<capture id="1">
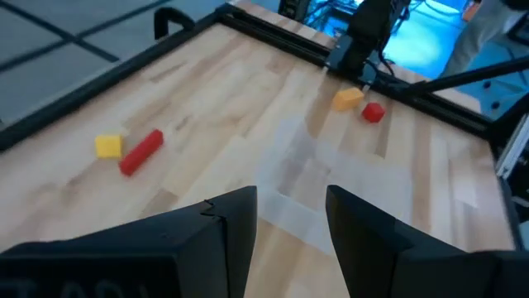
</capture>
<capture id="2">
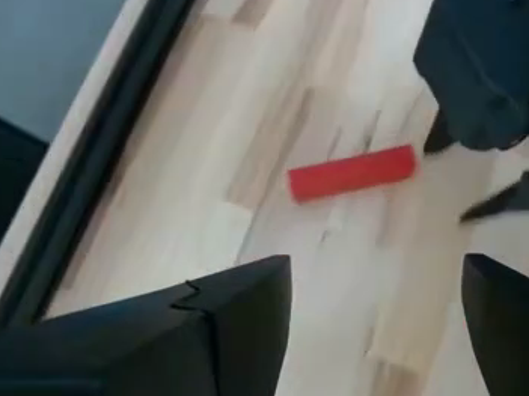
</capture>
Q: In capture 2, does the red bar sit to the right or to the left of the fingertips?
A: Right.
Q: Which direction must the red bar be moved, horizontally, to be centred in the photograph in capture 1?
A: Right.
